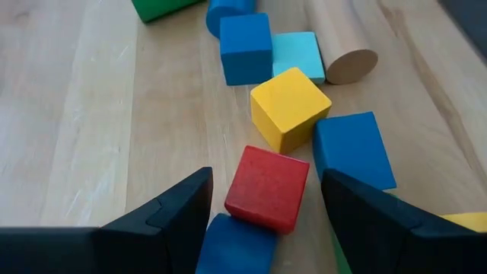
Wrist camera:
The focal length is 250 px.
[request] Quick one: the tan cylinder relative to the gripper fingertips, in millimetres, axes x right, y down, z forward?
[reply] [45, -71, 28]
